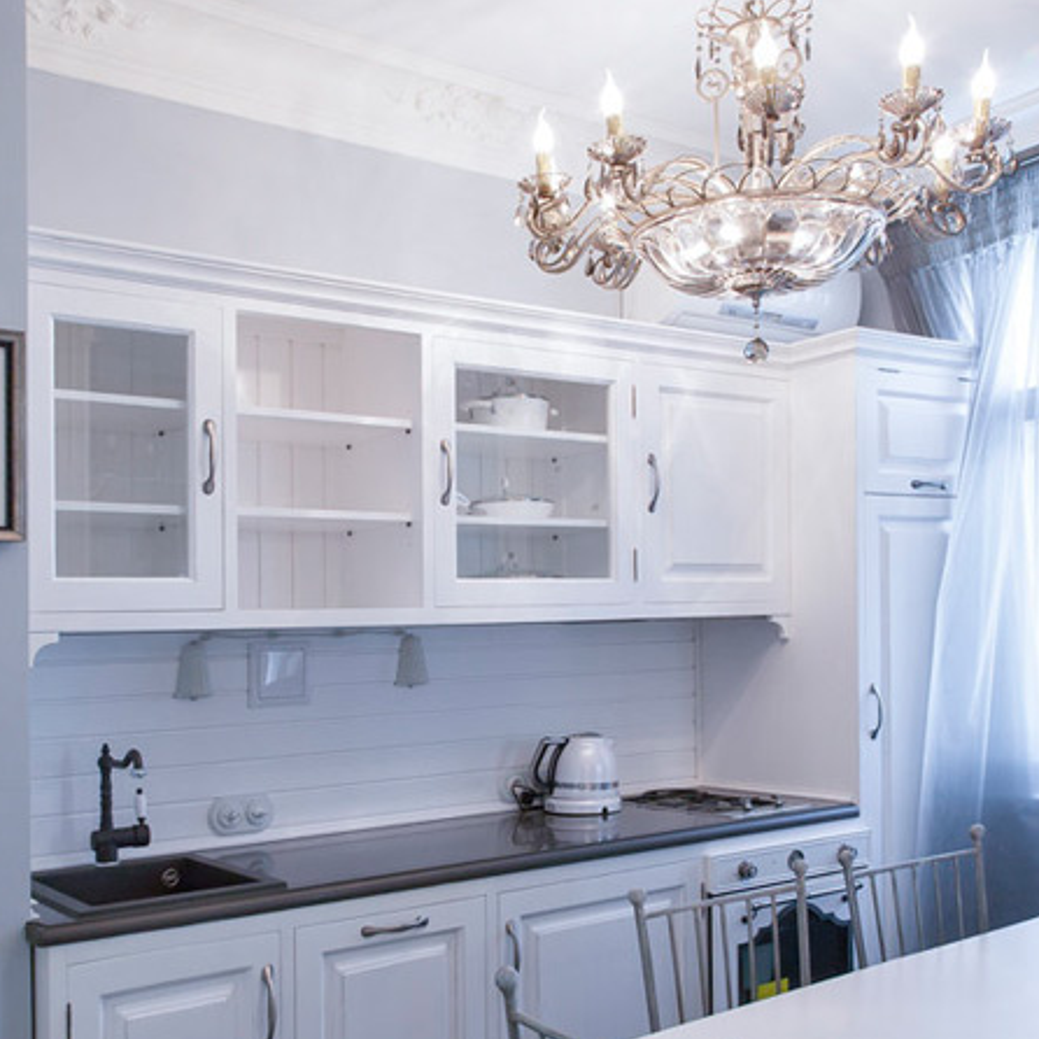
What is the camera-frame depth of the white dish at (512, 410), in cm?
313.5
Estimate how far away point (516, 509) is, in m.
3.141
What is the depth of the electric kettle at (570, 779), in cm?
327.5
